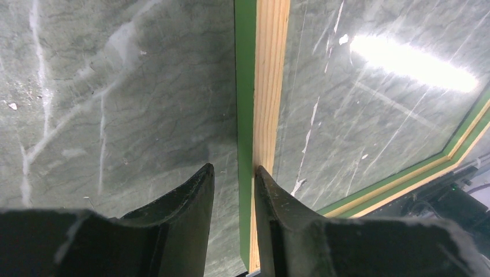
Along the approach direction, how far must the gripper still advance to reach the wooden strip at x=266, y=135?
approx. 1.6 centimeters

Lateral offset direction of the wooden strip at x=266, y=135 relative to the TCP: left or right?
right

